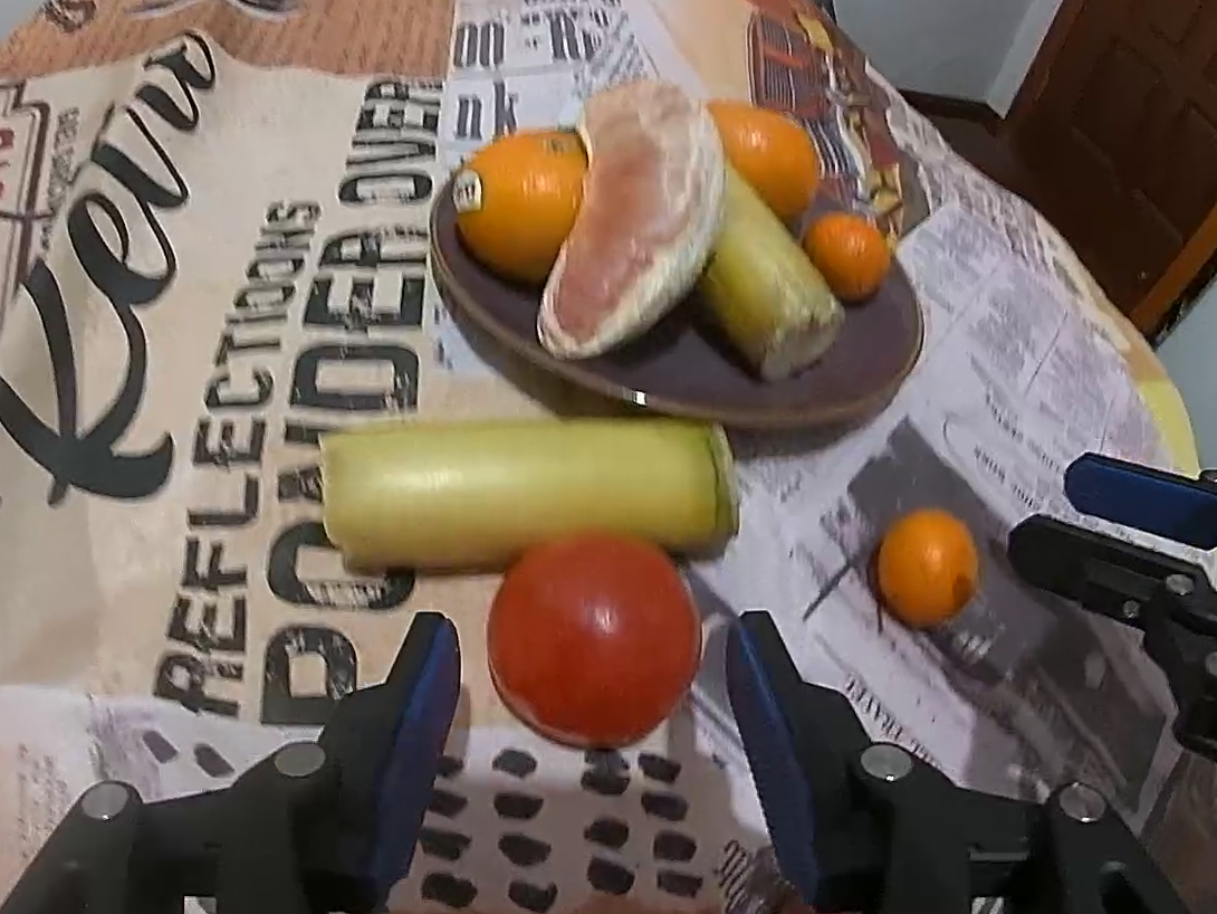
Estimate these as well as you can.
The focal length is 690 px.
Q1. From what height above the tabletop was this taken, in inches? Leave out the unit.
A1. 6.7

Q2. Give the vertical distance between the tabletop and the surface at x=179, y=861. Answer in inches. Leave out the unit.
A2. 3.6

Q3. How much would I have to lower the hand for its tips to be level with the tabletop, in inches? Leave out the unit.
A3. 1.7

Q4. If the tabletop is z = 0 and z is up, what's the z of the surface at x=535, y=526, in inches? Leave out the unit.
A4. 0.8

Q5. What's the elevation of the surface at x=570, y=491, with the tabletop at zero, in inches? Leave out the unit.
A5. 0.9

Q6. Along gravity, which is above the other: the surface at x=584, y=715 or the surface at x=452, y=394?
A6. surface at x=584, y=715

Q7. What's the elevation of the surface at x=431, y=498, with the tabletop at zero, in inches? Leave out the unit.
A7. 0.9

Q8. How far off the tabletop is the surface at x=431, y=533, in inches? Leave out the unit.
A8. 0.7

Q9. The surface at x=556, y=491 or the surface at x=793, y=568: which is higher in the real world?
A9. surface at x=556, y=491

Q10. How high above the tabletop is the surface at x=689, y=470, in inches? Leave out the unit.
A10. 1.0

